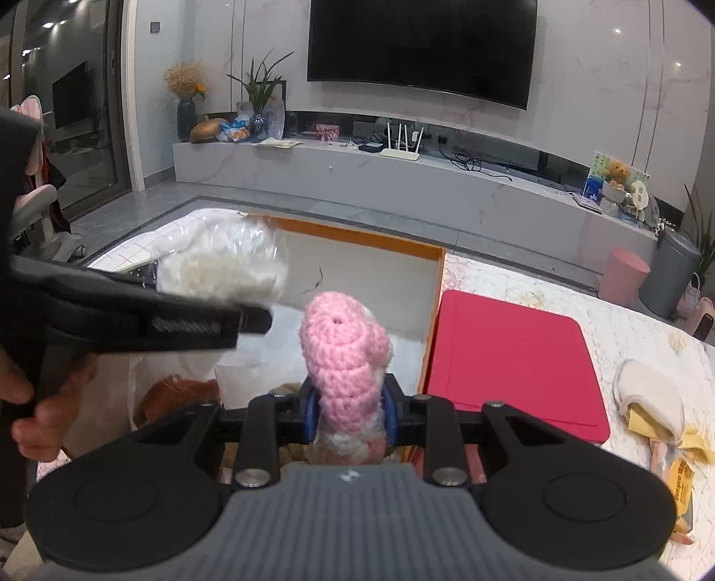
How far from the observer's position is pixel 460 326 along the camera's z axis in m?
0.212

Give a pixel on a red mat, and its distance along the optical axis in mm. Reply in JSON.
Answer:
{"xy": [514, 358], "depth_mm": 189}

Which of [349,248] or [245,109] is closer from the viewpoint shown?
[349,248]

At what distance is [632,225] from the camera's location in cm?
121.0

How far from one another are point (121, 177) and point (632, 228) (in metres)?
3.202

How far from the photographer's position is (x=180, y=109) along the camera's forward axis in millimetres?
1843

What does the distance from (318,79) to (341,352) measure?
1.909 meters

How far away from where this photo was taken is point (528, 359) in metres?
0.188

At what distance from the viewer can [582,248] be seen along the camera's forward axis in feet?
4.485

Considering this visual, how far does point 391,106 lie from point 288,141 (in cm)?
62.3

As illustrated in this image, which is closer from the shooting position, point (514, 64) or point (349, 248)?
point (349, 248)

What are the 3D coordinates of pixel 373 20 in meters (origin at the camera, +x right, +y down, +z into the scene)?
(0.104, -1.433, 1.251)

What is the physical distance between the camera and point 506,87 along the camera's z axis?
1.236 meters

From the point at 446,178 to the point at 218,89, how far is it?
169.7cm

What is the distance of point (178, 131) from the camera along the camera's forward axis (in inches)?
76.44

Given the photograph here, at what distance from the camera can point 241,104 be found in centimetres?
184.7

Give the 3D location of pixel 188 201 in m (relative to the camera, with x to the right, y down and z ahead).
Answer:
(-0.994, -0.612, 1.787)

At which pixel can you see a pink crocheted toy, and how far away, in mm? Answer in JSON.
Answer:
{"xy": [344, 358], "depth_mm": 112}
